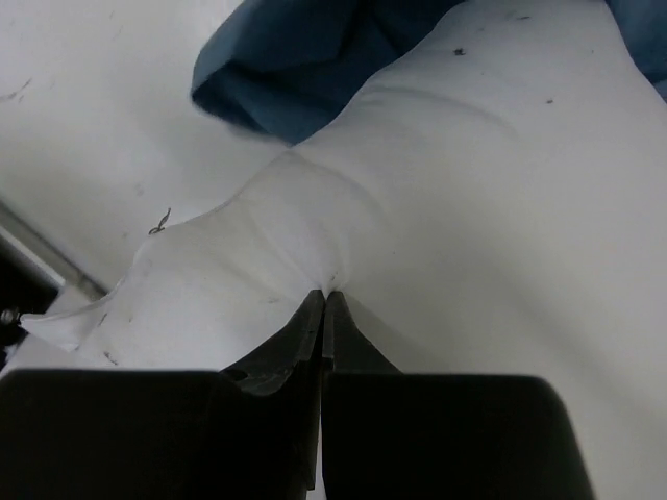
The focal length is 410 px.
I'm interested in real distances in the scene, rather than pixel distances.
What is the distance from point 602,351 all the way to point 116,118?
356 mm

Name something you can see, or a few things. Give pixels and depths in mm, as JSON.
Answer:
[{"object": "pillowcase", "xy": [302, 63], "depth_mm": 261}]

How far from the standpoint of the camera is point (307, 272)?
15.2cm

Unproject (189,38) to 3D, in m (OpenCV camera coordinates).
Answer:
(-0.116, -0.158, 0.307)

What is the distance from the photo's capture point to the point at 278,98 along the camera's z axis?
10.72 inches

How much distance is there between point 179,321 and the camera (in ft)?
0.51

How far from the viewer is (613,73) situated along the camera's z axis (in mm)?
191

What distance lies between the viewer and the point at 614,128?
185mm

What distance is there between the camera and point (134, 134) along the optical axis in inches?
12.62

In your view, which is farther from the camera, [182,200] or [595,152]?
[182,200]

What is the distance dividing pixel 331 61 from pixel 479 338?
0.20m

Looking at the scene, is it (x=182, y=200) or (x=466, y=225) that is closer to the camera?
(x=466, y=225)

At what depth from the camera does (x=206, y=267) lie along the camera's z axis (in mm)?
158

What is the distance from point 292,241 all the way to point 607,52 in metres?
0.18

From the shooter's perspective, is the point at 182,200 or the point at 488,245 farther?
the point at 182,200

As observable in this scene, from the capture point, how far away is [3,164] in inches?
12.94

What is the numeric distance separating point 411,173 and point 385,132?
0.83 inches

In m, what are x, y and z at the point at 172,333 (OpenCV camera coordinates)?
(-0.064, 0.033, 0.154)
